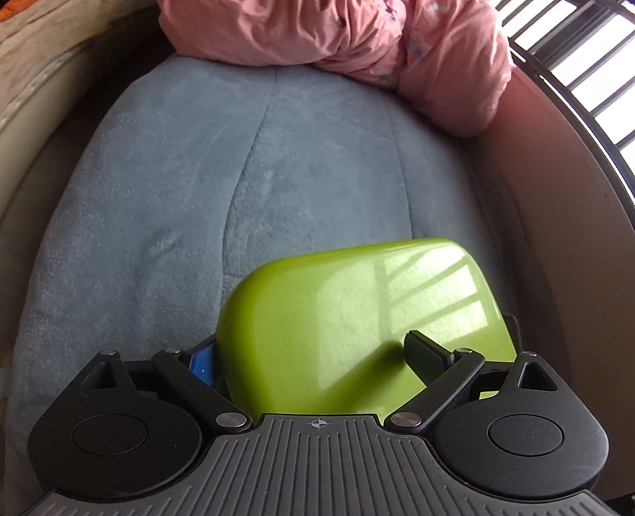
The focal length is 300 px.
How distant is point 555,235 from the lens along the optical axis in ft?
1.66

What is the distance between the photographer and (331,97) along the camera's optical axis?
54.0 cm

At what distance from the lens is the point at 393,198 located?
0.47 m

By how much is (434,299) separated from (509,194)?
0.64 meters

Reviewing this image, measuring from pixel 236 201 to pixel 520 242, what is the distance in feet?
1.99

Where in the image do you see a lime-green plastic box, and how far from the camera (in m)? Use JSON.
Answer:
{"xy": [337, 310], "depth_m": 0.134}

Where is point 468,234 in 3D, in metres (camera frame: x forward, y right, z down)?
(0.540, 0.302, -0.055)

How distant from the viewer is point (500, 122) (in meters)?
0.66

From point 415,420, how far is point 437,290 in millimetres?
119

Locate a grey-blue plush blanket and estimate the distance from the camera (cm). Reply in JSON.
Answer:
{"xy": [178, 178], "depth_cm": 29.3}

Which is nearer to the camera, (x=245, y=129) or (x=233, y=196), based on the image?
(x=233, y=196)

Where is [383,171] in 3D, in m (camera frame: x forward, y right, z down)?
(0.498, 0.117, -0.159)

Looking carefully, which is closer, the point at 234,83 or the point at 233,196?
the point at 233,196

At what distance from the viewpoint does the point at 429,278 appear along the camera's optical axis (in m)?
0.17

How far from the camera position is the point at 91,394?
0.196 ft

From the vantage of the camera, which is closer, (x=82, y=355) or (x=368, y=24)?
(x=82, y=355)

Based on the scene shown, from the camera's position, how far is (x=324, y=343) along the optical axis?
0.12 meters

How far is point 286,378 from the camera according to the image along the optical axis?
0.11 m

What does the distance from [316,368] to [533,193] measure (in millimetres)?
725
